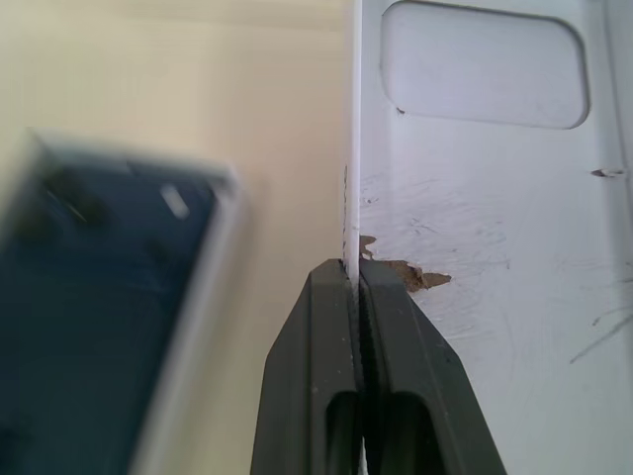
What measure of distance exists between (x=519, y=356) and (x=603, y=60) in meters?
0.120

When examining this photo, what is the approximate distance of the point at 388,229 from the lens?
0.120 m

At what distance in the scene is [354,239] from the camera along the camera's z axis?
0.086 metres

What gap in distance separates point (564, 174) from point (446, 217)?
49mm

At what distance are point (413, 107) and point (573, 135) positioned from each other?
0.199 feet

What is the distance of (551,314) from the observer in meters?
0.120

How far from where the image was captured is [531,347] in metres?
0.116

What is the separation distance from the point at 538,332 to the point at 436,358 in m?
0.073

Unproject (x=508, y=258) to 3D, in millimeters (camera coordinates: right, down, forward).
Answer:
(62, 7, 123)

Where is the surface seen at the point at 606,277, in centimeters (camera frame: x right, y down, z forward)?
(9.7, 1.3, 12.7)

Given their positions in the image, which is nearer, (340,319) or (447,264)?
(340,319)

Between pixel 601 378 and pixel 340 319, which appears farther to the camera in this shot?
pixel 601 378

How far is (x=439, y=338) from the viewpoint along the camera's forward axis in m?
0.067

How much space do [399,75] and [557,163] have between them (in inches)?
2.49

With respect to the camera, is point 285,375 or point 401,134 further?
point 401,134

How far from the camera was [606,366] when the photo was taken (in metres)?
0.119

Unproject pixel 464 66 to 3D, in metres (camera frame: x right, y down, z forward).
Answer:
(0.056, -0.062, 0.140)

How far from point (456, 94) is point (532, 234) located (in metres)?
0.055

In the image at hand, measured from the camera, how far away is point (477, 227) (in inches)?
4.86

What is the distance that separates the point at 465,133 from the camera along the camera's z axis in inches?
5.24

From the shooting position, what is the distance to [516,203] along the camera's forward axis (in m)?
0.128
